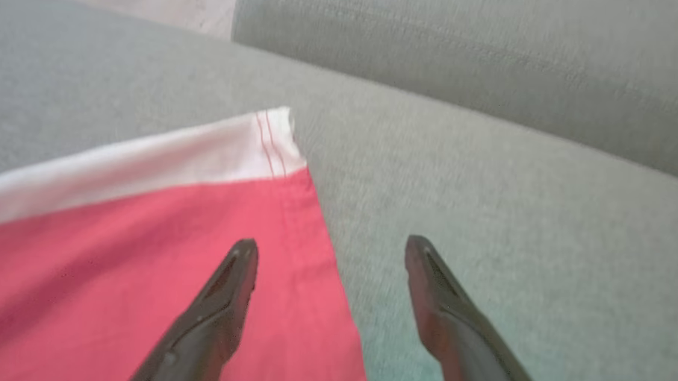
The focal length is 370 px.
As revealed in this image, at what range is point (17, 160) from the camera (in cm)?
17.4

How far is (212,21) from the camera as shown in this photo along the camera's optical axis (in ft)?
2.791

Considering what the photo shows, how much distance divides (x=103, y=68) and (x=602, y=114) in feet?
1.219

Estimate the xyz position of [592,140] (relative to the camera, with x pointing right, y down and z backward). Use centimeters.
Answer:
(21.5, -4.2, -32.0)

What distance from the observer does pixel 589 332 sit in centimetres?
14.7

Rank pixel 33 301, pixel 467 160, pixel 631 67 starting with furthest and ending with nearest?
pixel 631 67
pixel 467 160
pixel 33 301

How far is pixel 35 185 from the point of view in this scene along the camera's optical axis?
0.152 meters

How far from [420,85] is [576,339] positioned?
25.3 centimetres

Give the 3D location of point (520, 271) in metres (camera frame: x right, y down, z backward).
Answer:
(0.079, 0.036, -0.161)

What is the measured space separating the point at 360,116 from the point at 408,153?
3.8 cm

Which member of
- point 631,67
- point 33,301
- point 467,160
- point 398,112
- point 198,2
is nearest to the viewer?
point 33,301

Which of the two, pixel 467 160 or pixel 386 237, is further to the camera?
pixel 467 160

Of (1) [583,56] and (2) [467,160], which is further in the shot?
(1) [583,56]

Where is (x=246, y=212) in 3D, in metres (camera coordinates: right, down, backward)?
(-0.041, 0.010, -0.163)

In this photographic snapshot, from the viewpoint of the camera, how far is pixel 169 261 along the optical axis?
0.145 meters

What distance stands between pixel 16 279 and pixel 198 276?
0.226 feet

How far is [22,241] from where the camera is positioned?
0.142 meters

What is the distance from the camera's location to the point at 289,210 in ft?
0.547

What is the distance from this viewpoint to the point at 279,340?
133mm

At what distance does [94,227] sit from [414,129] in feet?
0.550

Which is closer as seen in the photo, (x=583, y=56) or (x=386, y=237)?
(x=386, y=237)

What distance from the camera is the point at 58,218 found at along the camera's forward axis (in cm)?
15.1

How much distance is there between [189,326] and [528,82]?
0.331 metres
